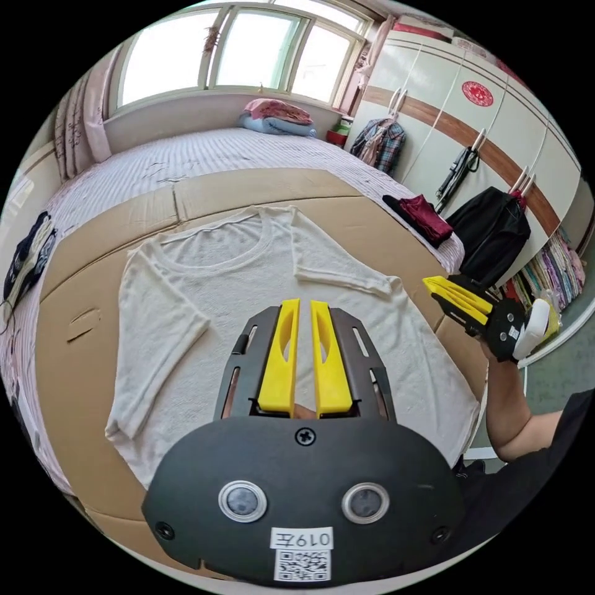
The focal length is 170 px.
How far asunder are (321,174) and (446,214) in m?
1.765

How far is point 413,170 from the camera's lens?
1501mm

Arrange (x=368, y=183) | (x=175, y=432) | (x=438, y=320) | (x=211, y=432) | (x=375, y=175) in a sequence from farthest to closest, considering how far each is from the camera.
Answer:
(x=375, y=175), (x=368, y=183), (x=438, y=320), (x=175, y=432), (x=211, y=432)

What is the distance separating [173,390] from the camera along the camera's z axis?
19.8 cm

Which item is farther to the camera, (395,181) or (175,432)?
(395,181)

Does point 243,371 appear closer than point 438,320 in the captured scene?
Yes

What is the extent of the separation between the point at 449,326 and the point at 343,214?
50.1 centimetres

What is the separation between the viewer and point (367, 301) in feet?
1.187

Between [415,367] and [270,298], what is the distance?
0.329m

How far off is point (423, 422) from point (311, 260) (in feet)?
1.392

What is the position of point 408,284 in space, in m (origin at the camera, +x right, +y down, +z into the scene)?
(0.307, -0.049, 0.440)

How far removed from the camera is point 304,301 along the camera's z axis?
32.4 centimetres

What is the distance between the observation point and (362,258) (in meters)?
0.444

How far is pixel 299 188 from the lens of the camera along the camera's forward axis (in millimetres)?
595

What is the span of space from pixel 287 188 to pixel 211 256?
432 mm

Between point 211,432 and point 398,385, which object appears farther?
point 398,385

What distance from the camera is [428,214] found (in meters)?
0.771

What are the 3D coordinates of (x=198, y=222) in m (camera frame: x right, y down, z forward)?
(-0.267, -0.207, 0.388)

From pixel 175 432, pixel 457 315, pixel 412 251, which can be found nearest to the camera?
pixel 175 432

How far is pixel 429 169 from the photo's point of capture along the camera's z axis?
1.333m

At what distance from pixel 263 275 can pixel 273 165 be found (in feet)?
2.574

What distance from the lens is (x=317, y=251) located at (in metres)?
0.409

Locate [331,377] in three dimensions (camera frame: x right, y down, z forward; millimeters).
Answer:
(14, 34, 73)
